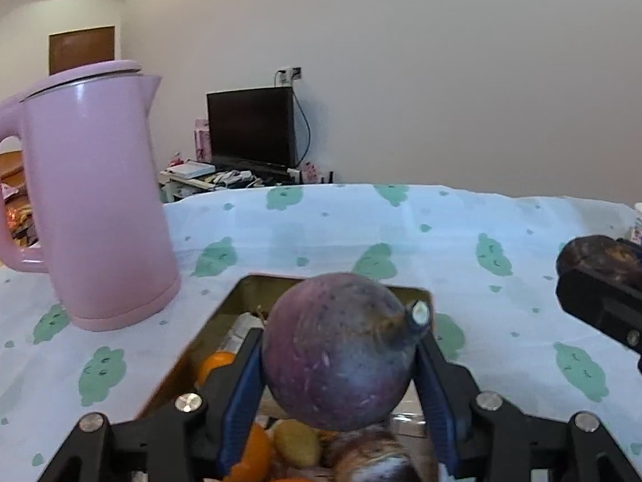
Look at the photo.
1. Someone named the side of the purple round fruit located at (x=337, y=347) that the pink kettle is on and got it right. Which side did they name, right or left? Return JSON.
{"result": "left"}
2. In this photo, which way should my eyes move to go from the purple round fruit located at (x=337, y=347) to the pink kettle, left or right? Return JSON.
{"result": "left"}
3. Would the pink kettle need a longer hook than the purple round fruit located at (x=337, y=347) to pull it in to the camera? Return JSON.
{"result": "yes"}
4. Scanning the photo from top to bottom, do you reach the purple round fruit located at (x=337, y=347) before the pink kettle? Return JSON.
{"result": "no"}
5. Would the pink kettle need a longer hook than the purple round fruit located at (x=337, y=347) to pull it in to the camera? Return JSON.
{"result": "yes"}
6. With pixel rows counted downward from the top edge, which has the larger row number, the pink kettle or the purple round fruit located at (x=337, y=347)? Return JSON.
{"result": "the purple round fruit"}
